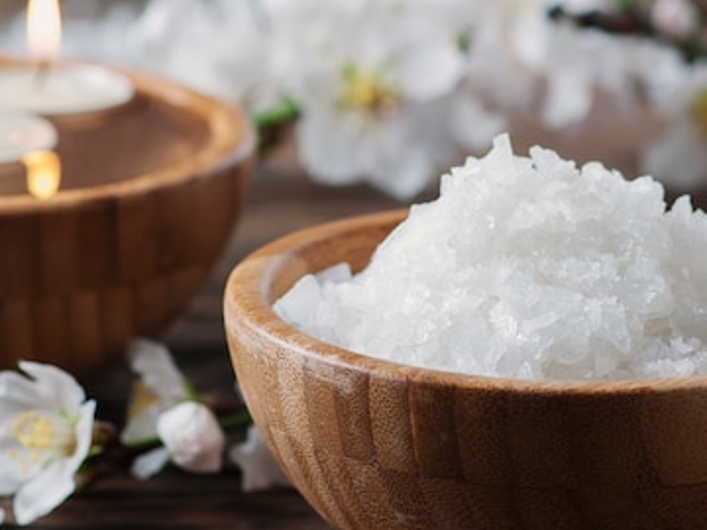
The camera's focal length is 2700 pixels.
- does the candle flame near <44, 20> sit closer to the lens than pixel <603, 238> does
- No.
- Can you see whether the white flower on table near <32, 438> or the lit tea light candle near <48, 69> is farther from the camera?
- The lit tea light candle.
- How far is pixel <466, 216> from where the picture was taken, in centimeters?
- 48.3 centimeters.
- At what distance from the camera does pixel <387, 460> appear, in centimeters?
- 45.8 centimeters.
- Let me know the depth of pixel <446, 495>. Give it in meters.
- 0.457 meters.
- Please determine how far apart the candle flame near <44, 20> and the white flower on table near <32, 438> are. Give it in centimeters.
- 12.1 centimeters.
